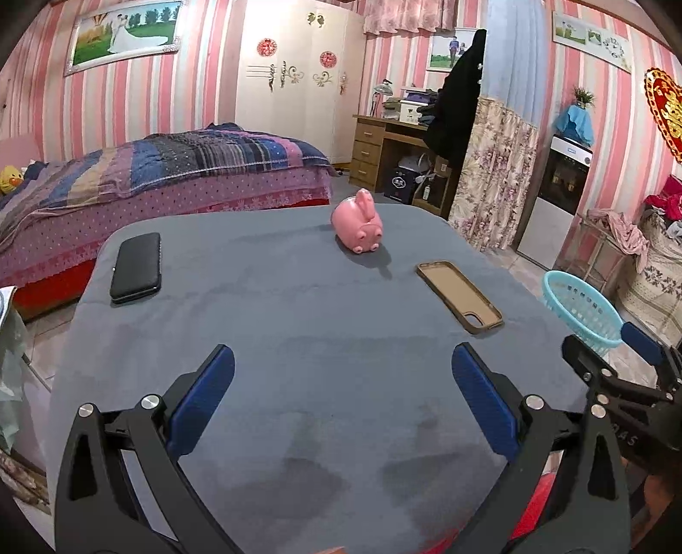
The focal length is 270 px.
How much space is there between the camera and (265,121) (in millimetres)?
2263

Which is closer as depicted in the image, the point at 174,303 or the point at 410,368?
the point at 410,368

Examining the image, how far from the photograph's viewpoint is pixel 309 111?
2.508 m

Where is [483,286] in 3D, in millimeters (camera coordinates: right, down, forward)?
(236, 17, 397)

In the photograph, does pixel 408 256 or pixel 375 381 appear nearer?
pixel 375 381

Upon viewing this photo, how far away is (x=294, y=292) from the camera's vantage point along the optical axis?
335 mm

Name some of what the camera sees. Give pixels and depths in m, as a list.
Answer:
- grey table [299,343]: 0.268 m

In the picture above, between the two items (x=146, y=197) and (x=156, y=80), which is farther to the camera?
(x=156, y=80)

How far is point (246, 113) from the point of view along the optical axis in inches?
82.54

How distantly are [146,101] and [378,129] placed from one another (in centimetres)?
246.3

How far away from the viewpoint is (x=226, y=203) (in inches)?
43.50

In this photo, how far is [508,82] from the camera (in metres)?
0.856

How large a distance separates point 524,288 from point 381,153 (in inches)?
87.56

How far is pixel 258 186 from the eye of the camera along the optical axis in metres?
1.170

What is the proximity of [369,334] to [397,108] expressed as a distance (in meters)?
2.770

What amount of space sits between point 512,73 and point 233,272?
60.01 inches

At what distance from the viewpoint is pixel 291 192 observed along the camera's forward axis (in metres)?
1.307

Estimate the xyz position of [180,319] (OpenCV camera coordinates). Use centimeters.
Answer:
(-18.5, 4.9, 26.5)
